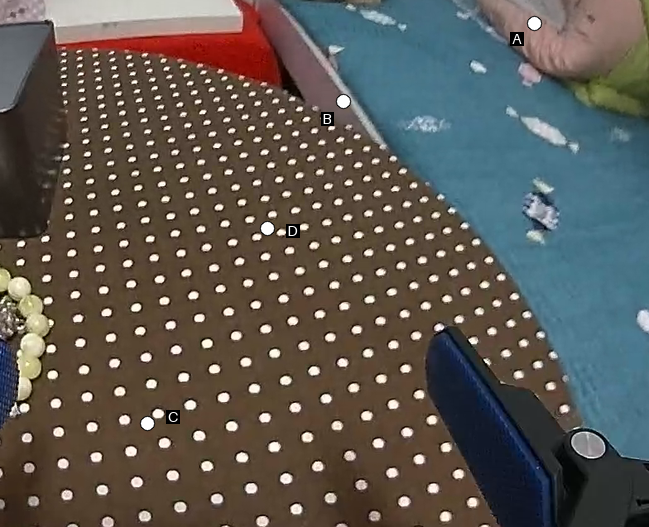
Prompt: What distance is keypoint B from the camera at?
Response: 97.8 cm

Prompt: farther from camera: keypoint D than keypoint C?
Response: Yes

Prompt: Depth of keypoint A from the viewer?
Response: 117.6 cm

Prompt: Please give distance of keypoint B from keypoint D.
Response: 79.9 cm

